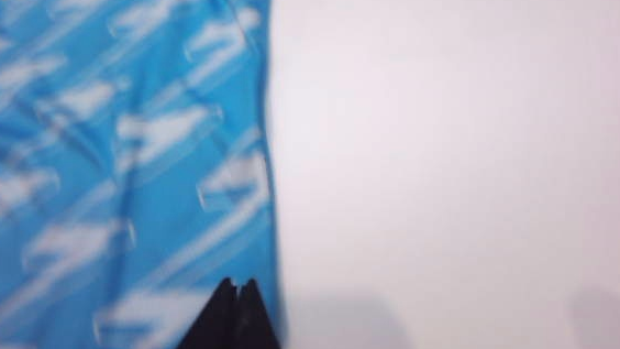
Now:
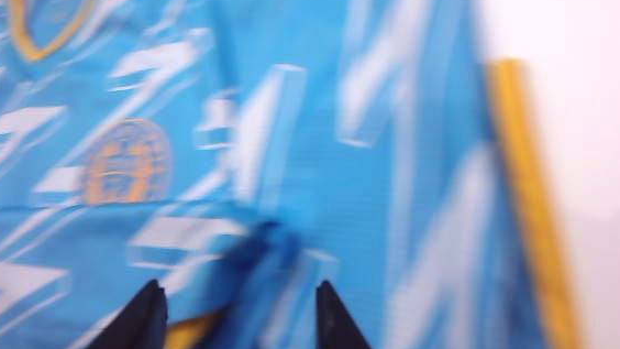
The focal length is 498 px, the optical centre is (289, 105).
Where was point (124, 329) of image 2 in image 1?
on the gripper
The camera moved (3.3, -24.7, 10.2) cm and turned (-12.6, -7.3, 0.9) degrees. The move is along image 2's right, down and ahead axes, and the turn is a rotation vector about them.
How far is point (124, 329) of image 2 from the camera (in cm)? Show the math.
In image 1: it moves with the camera, so can't triangulate
Depth ≈ 8.2 cm
